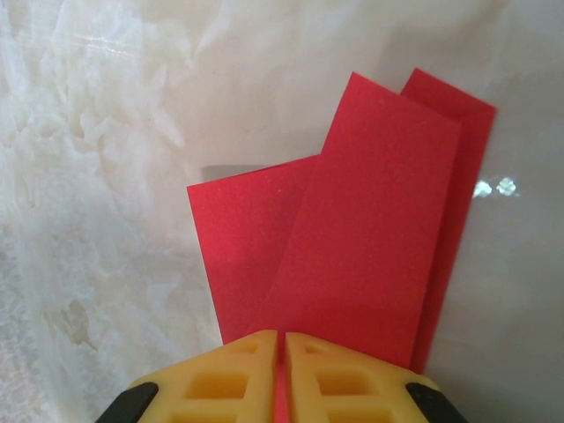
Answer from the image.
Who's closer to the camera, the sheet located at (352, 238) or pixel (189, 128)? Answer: the sheet located at (352, 238)
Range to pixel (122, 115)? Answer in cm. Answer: 12.8 cm
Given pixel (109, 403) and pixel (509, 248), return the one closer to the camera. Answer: pixel (509, 248)
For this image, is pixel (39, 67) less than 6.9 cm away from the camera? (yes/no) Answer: no
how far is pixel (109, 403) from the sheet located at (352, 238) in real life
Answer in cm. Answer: 17.8 cm
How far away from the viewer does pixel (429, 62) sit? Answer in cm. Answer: 6.3 cm
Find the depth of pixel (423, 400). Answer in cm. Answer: 5.8 cm
